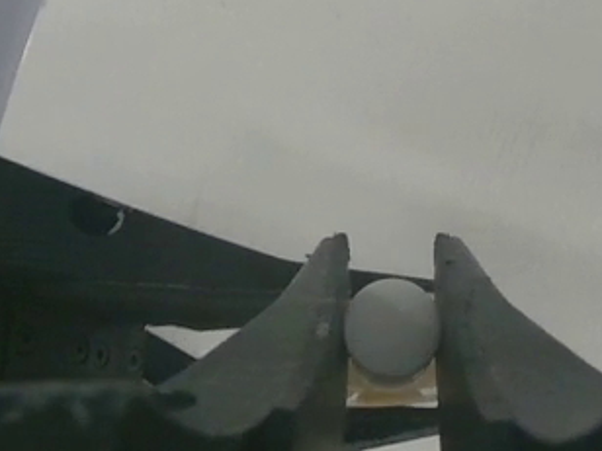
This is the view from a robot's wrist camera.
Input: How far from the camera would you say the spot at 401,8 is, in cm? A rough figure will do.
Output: 43
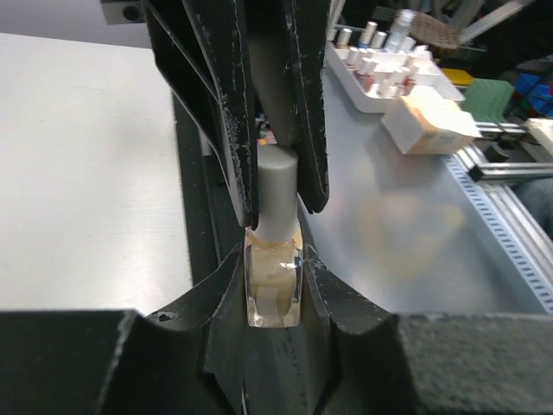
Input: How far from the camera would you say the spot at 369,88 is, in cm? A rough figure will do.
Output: 73
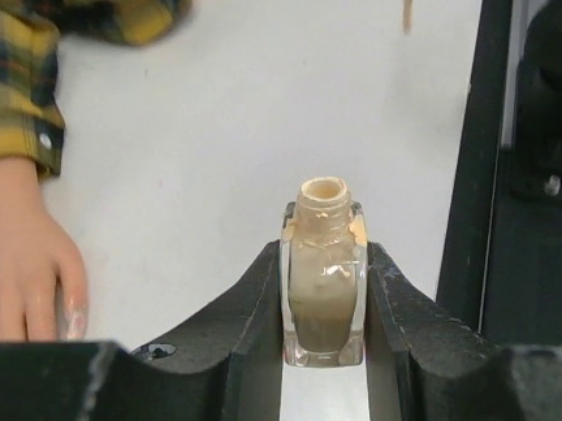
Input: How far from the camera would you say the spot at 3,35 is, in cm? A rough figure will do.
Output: 55
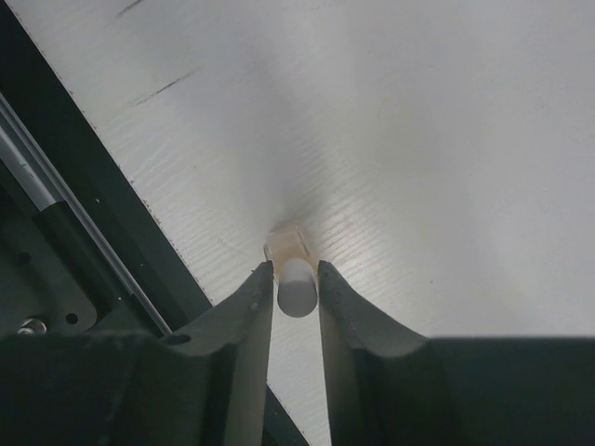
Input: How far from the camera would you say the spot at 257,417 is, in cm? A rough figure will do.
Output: 10
